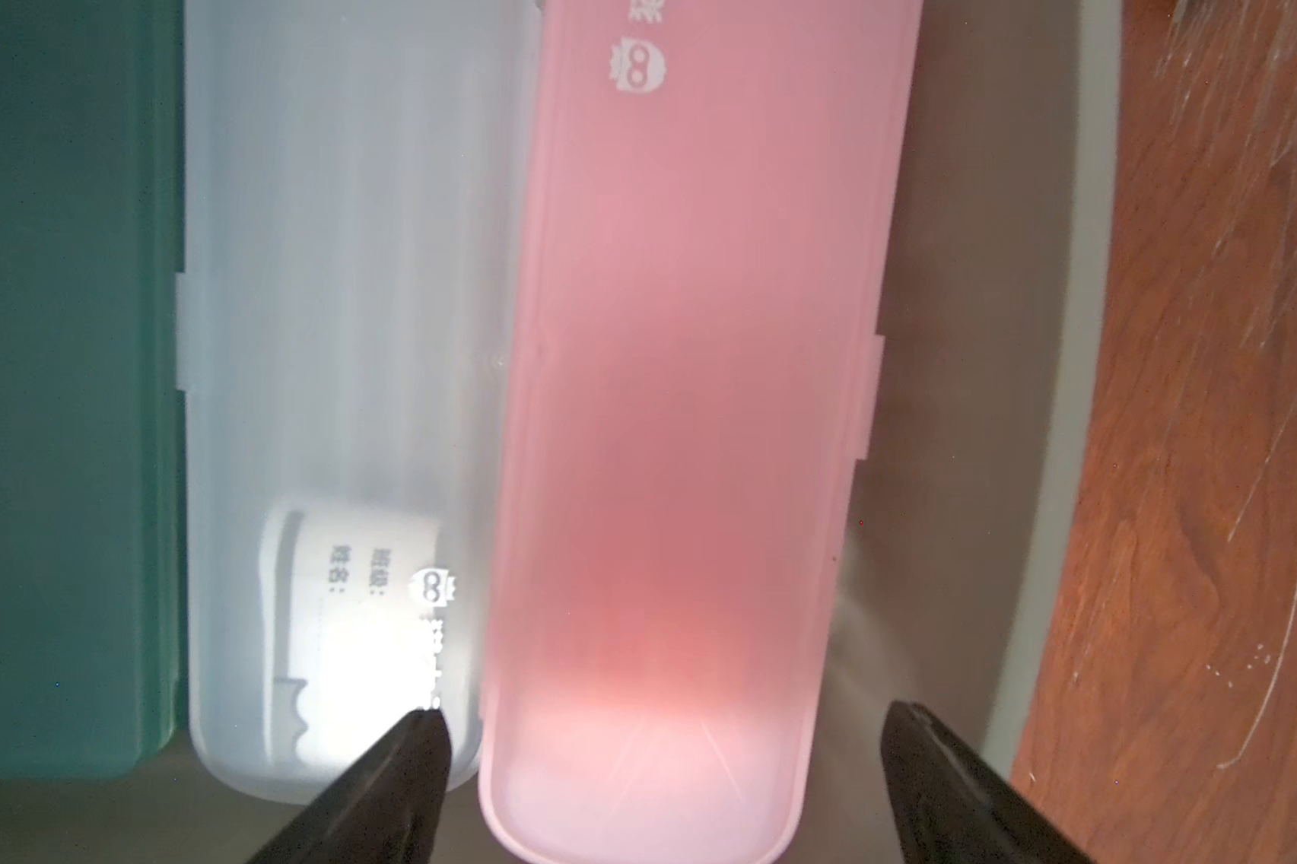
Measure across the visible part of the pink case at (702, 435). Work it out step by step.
Real size ≈ 7.4 cm
Endpoints: (508, 417), (863, 450)
Size in the image = sqrt((863 - 508)^2 + (450 - 417)^2) = 357 px
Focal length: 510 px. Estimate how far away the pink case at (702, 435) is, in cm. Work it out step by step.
Distance from the camera = focal length * real size / size in the image = 510 * 7.4 / 357 = 10.6 cm
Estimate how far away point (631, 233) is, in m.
0.102
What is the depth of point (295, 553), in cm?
12.3
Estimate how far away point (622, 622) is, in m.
0.110
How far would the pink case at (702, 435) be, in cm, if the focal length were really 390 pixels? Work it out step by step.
Distance from the camera = focal length * real size / size in the image = 390 * 7.4 / 357 = 8.1 cm
